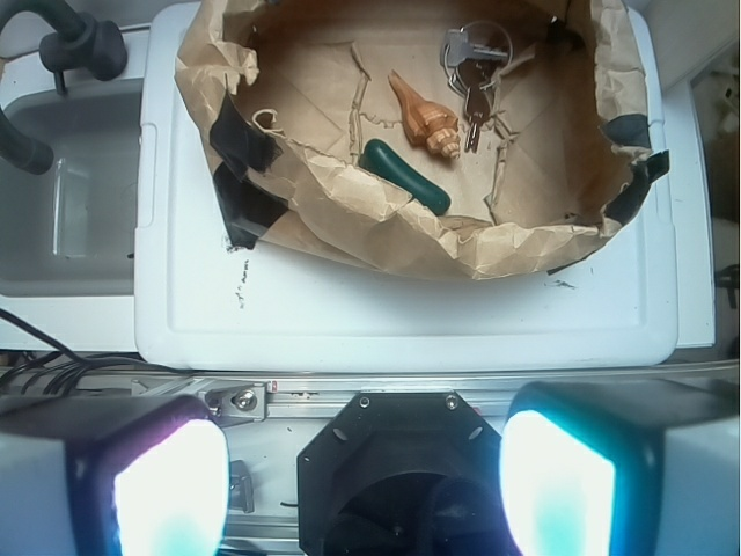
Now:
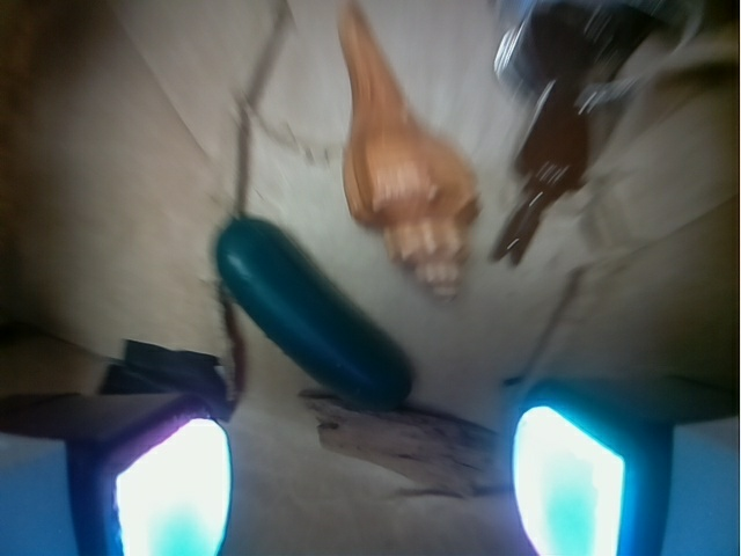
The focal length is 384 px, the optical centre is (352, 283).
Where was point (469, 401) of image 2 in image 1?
[474, 210]
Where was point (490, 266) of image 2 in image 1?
[466, 153]
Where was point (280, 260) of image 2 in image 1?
[393, 152]
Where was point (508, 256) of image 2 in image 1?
[471, 148]
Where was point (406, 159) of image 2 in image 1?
[432, 108]
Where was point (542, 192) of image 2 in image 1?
[476, 123]
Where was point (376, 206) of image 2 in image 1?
[427, 123]
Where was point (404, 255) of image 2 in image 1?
[438, 141]
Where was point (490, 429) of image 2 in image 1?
[486, 220]
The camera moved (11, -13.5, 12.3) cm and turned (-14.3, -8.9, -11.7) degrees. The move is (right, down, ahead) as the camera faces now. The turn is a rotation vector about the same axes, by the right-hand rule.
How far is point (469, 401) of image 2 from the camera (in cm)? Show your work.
Match in image 1: (474, 210)
Lens distortion: small
Without the rotation = (474, 210) rotated by (14.3, 8.9, 11.7) degrees = (582, 133)
Disparity in y = 133 - 401 = -268 px
Pixels from centre = 133 - 283 = -150 px
Depth = (focal length * move down - pixels from centre * move ahead) / disparity = (384 * (-13.5) - (-150) * 12.3) / (-268) = (-5184 - (-1845)) / (-268) = -3339 / (-268) = 12.5 cm
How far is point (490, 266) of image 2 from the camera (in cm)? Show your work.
Match in image 1: (466, 153)
Lens distortion: small
Without the rotation = (466, 153) rotated by (14.3, 8.9, 11.7) degrees = (595, 59)
Disparity in y = 59 - 266 = -207 px
Pixels from centre = 59 - 283 = -224 px
Depth = (focal length * move down - pixels from centre * move ahead) / disparity = (384 * (-13.5) - (-224) * 12.3) / (-207) = (-5184 - (-2755.2)) / (-207) = -2428.8 / (-207) = 11.7 cm
